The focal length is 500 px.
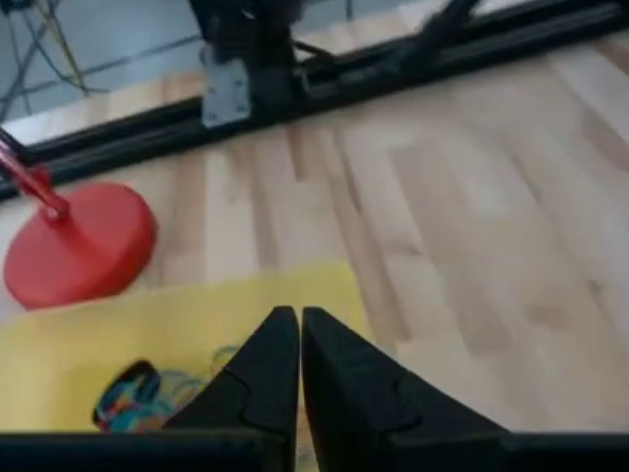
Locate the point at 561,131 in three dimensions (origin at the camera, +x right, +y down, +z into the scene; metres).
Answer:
(0.207, -0.089, 0.453)

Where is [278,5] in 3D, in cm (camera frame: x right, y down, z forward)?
(-3.2, -20.2, 43.9)

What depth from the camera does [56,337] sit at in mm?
397

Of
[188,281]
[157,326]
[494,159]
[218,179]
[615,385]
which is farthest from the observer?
[218,179]

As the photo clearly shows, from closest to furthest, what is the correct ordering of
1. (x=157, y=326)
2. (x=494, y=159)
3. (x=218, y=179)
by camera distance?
(x=157, y=326)
(x=494, y=159)
(x=218, y=179)

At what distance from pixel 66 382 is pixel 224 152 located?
0.273 meters

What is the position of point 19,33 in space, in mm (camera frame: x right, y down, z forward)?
(-2003, -1381, 3186)

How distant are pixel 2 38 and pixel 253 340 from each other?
404.9 cm

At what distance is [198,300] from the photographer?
398 millimetres

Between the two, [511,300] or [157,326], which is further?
[157,326]

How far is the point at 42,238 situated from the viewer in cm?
44.2

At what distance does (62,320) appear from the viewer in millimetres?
407

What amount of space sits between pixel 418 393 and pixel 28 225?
1.598 ft

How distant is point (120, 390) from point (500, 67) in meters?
0.464

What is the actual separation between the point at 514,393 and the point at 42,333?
1.184 feet

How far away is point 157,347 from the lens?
373 millimetres

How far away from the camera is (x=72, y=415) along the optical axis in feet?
1.140

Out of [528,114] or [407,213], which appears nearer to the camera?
[407,213]

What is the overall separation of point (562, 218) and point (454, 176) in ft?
0.292

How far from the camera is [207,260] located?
429 millimetres

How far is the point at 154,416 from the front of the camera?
0.312 m

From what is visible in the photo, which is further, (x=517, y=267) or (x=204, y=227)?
(x=204, y=227)

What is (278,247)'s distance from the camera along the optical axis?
0.423 meters
